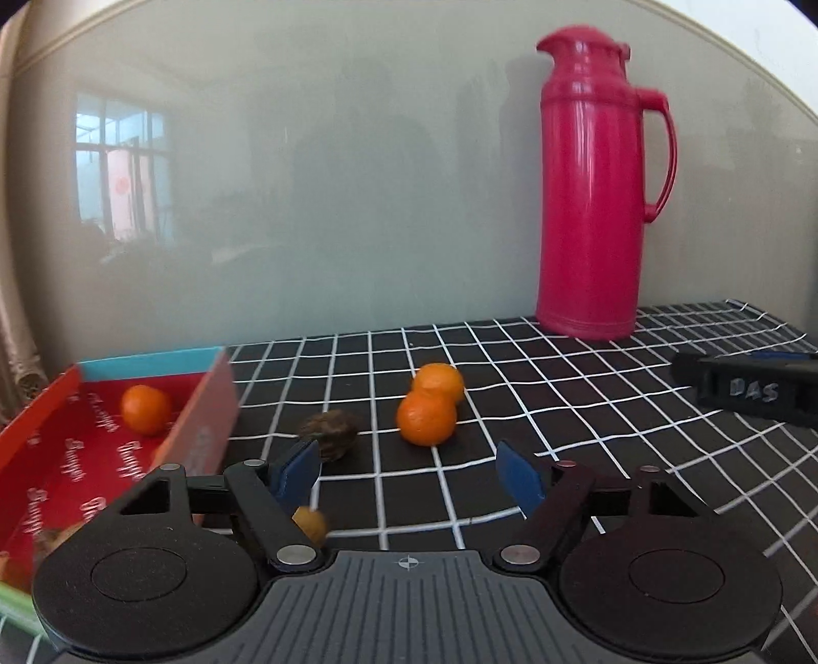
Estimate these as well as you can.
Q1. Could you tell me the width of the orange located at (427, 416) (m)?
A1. 0.040 metres

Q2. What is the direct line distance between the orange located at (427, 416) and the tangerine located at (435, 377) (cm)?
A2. 4.4 centimetres

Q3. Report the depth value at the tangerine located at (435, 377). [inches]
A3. 11.1 inches

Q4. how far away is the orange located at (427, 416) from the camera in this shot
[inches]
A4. 9.7 inches

